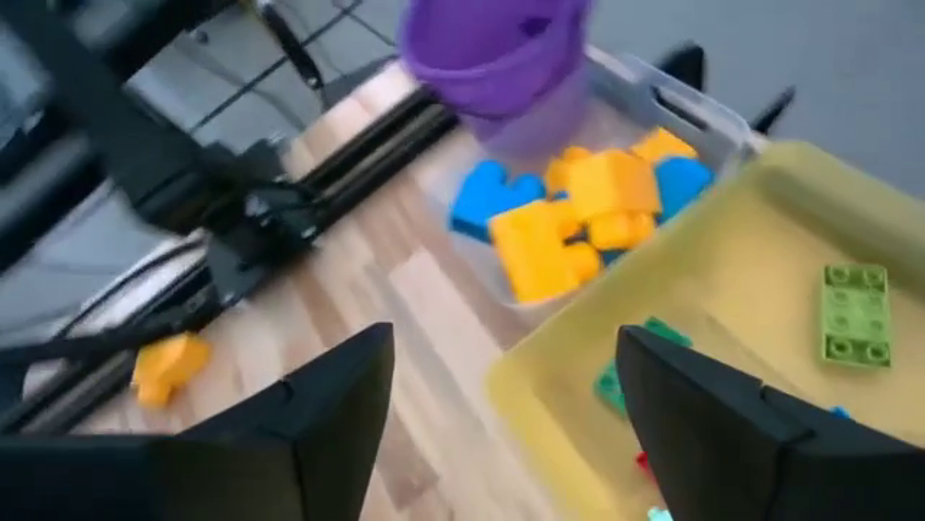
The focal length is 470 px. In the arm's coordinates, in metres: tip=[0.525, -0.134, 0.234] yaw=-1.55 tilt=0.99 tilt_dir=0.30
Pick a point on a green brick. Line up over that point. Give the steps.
Green brick: at (856, 294)
Going straight down, the gripper lands at: (623, 480)
Error right in the picture ≈ 0.153 m
Error up in the picture ≈ 0.092 m
Picture right, in the arm's axes = (cos(yaw), sin(yaw)) = (cos(-1.55), sin(-1.55)) = (0.021, -1.000)
Picture up, in the arm's axes = (-sin(yaw), cos(yaw)) = (1.000, 0.021)
Move = error right * picture right + error up * picture up = 0.153 * (0.021, -1.000) + 0.092 * (1.000, 0.021) = (0.095, -0.151) m
Target = tip + move = (0.525, -0.134) + (0.095, -0.151) = (0.620, -0.285) m
Distance to move = sqrt(0.095^2 + (-0.151)^2) = 0.178 m
Lined up to begin with (within 0.02 m)? 0.178 >= 0.02, so no
